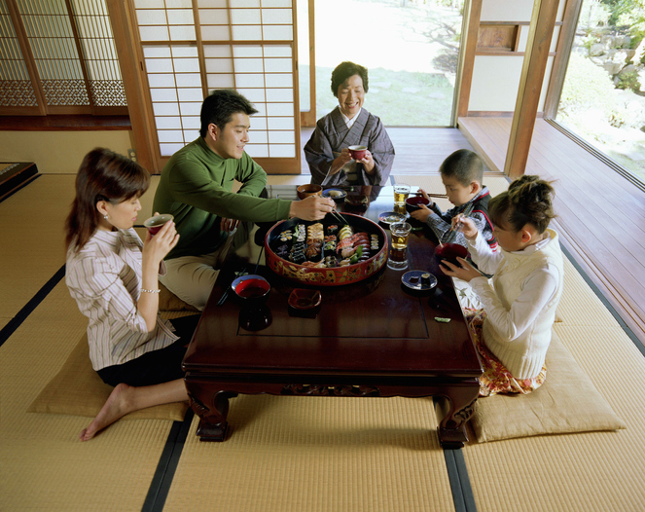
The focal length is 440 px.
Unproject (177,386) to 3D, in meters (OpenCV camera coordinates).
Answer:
(-0.68, 0.62, 2.06)

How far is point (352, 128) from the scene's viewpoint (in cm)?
346

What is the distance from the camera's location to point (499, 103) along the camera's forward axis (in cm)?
708

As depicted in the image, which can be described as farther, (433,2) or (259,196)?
(433,2)

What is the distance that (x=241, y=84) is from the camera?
4.92 metres

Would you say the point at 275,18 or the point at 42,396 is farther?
the point at 275,18

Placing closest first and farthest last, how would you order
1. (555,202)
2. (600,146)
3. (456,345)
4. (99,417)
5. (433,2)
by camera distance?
1. (456,345)
2. (99,417)
3. (555,202)
4. (600,146)
5. (433,2)

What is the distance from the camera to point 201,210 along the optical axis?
265 cm

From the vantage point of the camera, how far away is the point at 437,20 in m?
11.4

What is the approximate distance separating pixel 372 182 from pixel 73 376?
239 centimetres

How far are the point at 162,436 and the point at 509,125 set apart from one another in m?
6.56

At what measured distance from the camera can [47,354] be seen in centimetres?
247

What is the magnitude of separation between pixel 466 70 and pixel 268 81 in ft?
11.6

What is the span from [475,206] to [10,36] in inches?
231

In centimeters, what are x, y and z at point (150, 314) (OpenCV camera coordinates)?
(-73, 25, 184)

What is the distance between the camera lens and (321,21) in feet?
36.1

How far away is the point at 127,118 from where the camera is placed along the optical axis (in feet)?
18.1

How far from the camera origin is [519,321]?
1.74m

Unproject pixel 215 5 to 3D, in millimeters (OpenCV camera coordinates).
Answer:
(-1099, -2573, 4492)

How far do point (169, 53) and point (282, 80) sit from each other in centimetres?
123

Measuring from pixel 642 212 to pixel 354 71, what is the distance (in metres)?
3.10

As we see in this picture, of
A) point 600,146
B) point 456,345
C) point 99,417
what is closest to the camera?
point 456,345

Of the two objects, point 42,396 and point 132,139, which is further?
point 132,139
